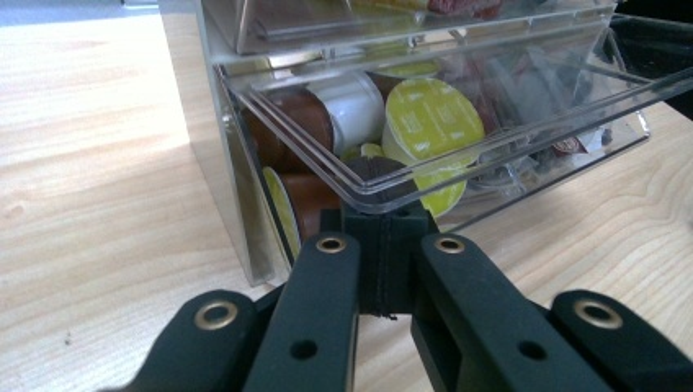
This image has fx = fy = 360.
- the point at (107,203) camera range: 22.0 cm
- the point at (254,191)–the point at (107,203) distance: 12.8 cm
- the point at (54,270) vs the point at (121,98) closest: The point at (54,270)
